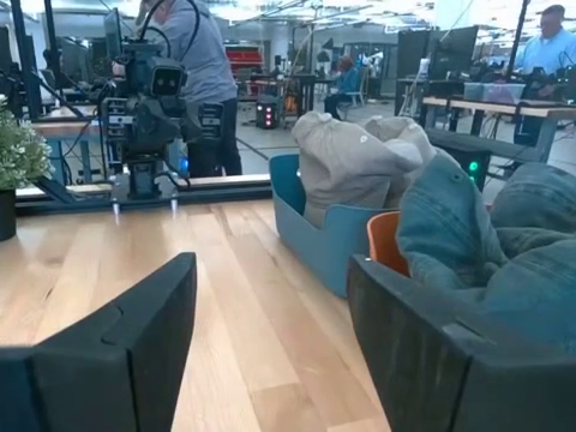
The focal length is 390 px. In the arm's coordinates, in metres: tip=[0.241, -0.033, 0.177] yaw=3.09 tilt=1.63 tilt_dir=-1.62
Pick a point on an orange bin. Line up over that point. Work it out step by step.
Orange bin: at (383, 223)
Spot straight below the gripper: below the image
Error right in the image ≈ 0.126 m
Error up in the image ≈ 0.250 m
Image right, in the arm's axes = (cos(yaw), sin(yaw)) = (cos(3.09), sin(3.09)) = (-0.999, 0.052)
Image up, in the arm's axes = (-sin(yaw), cos(yaw)) = (-0.052, -0.999)
Move = error right × image right + error up × image up = 0.126 × (-0.999, 0.052) + 0.250 × (-0.052, -0.999) = (-0.139, -0.243) m
New position = tip + move = (0.241, -0.033) + (-0.139, -0.243) = (0.102, -0.276) m
Length of the move = √((-0.139)² + (-0.243)²) = 0.280 m
Lined up to begin with (within 0.02 m)? 0.280 ≥ 0.02, so no
